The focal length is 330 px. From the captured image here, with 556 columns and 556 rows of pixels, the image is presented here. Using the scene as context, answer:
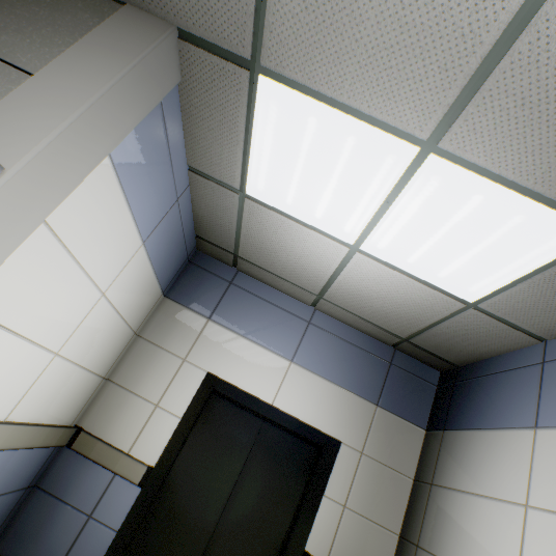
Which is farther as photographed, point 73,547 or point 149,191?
point 73,547

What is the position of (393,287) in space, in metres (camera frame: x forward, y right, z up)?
(2.85, 0.97, -0.09)

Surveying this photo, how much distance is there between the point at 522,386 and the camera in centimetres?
256

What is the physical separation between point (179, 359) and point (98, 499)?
4.44 ft

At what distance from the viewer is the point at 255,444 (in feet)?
10.4

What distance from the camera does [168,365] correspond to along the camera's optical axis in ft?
10.7

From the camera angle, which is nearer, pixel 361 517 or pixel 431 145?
pixel 431 145

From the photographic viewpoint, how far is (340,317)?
3715 millimetres

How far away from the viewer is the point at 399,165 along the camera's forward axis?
1.93 meters

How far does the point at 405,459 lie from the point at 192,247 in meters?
3.13

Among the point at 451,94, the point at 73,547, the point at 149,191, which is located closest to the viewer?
the point at 451,94

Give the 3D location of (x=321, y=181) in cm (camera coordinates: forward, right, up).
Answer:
(226, 28, 63)

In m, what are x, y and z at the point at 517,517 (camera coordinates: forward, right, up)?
(2.04, 1.49, -1.50)

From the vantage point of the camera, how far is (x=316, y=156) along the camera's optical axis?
2111 millimetres

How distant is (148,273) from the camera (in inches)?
116

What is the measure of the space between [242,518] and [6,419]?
2119 millimetres

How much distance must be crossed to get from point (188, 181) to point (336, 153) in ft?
4.58

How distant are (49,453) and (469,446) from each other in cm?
353

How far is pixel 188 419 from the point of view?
120 inches

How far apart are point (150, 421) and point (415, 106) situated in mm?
3159

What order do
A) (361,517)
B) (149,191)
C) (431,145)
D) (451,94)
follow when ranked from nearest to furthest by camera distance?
(451,94), (431,145), (149,191), (361,517)

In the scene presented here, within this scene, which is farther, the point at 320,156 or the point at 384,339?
the point at 384,339

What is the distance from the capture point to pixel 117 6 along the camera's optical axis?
1870 millimetres
